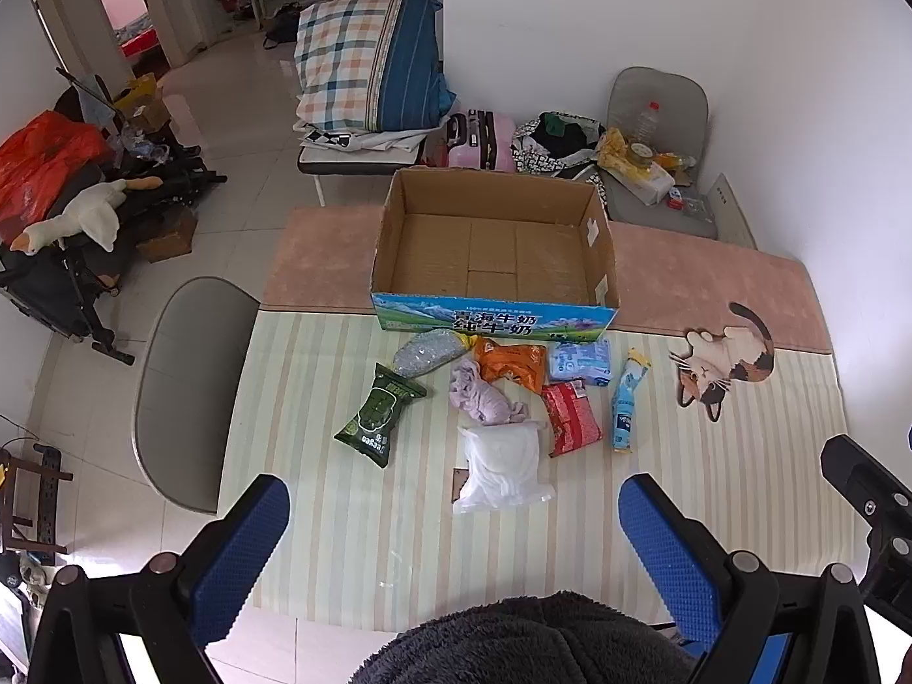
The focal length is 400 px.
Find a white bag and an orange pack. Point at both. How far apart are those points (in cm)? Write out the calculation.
White bag: pixel (500, 469), depth: about 47.6 cm
Orange pack: pixel (512, 362), depth: about 54.8 cm
Offset in the image plane: about 13.2 cm
Depth offset = 54.8 - 47.6 = 7.2 cm
Distance = sqrt(offset in the image plane^2 + depth offset^2) = sqrt(13.2^2 + 7.2^2) = 15.0 cm
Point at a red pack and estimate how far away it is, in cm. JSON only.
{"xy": [571, 418], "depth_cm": 52.5}
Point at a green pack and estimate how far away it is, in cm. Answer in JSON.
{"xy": [380, 415], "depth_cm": 51.1}
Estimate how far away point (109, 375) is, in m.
1.316
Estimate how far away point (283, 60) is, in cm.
240.0
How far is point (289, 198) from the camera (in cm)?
169.8
